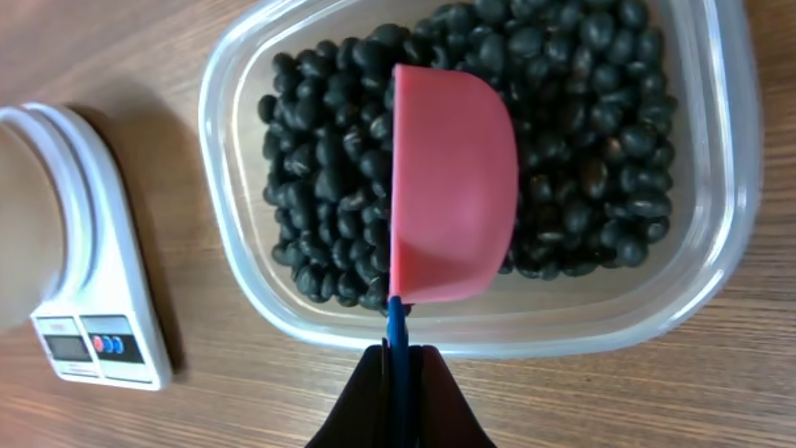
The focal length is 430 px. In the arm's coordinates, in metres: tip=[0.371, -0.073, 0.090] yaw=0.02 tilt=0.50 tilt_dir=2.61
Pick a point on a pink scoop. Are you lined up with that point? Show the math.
Pink scoop: at (453, 202)
Going straight down, the gripper lands at: (505, 251)
Gap right in the image ≈ 0.003 m
Gap up in the image ≈ 0.033 m
Image right, in the arm's axes = (cos(yaw), sin(yaw)) = (cos(0.02), sin(0.02)) = (1.000, 0.020)
Image up, in the arm's axes = (-sin(yaw), cos(yaw)) = (-0.020, 1.000)
Move = gap right × image right + gap up × image up = 0.003 × (1.000, 0.020) + 0.033 × (-0.020, 1.000) = (0.002, 0.033) m
Goal = tip + move = (0.371, -0.073) + (0.002, 0.033) = (0.373, -0.040) m
Length of the move = √(0.002² + 0.033²) = 0.033 m
Lined up (within 0.02 m)? 0.033 ≥ 0.02, so no
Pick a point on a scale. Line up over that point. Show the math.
Scale: at (95, 322)
Going straight down, the gripper lands at: (505, 251)
Gap right in the image ≈ -0.298 m
Gap up in the image ≈ -0.088 m
Image right, in the arm's axes = (cos(yaw), sin(yaw)) = (cos(0.02), sin(0.02)) = (1.000, 0.020)
Image up, in the arm's axes = (-sin(yaw), cos(yaw)) = (-0.020, 1.000)
Move = gap right × image right + gap up × image up = -0.298 × (1.000, 0.020) + (-0.088) × (-0.020, 1.000) = (-0.296, -0.094) m
Goal = tip + move = (0.371, -0.073) + (-0.296, -0.094) = (0.075, -0.167) m
Length of the move = √((-0.296)² + (-0.094)²) = 0.311 m
Lined up before moving (within 0.02 m)? 0.311 ≥ 0.02, so no
